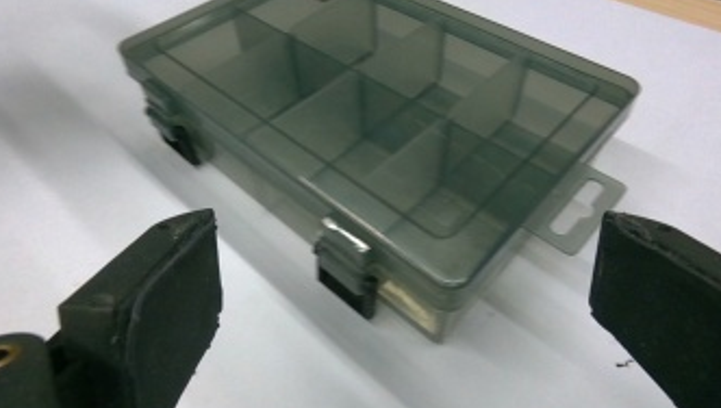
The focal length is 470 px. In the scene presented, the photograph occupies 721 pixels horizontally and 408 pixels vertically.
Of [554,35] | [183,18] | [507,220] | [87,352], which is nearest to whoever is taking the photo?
[87,352]

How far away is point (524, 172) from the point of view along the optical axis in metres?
0.163

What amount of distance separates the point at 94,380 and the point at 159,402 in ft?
0.035

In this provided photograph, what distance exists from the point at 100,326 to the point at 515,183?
5.26 inches

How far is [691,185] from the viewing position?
217mm

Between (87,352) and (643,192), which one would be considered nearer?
(87,352)

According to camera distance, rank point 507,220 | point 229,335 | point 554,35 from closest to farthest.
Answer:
1. point 507,220
2. point 229,335
3. point 554,35

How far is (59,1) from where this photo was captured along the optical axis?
34.8cm

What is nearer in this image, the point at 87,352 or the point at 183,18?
the point at 87,352

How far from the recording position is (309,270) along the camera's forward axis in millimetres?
194

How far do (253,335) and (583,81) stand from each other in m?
0.175

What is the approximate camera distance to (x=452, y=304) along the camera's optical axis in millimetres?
142

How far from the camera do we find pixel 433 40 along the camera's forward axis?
0.241m

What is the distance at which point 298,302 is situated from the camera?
7.27 inches

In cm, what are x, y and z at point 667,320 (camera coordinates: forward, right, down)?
(7.7, 5.1, 1.9)

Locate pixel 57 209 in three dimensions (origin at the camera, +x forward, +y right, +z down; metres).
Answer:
(0.219, -0.141, 0.003)

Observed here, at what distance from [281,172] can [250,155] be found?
0.059ft

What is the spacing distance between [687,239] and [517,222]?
69 mm

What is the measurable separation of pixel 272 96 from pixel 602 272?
19.2cm

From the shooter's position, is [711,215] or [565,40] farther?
[565,40]

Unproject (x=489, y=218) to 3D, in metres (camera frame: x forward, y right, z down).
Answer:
(0.150, 0.041, 0.004)

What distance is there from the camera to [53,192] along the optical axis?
226 mm

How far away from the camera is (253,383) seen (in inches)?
6.51
